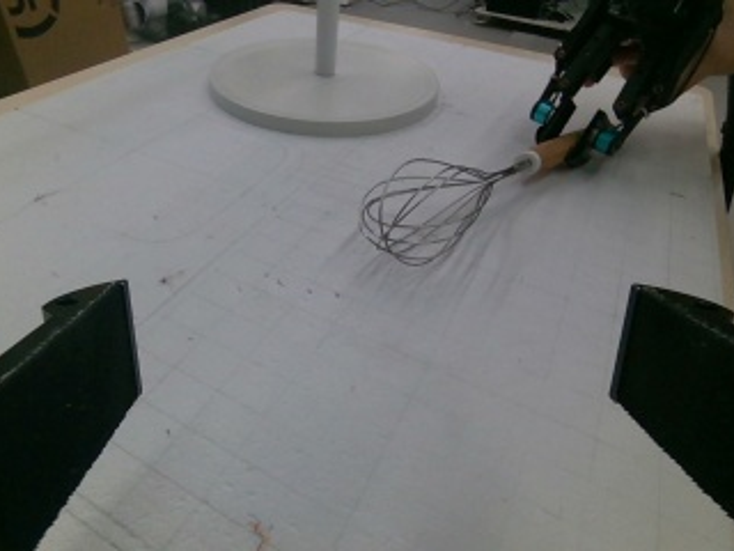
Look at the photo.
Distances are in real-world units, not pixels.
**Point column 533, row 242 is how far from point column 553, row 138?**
11.3cm

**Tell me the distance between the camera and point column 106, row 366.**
8.0cm

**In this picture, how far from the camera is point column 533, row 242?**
31.4cm

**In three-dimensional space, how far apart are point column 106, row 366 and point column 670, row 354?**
9.1cm

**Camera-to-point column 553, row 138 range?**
38.2cm

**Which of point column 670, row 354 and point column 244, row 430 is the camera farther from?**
point column 244, row 430

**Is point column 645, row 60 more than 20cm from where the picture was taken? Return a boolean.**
true

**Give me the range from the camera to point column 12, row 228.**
27.0cm

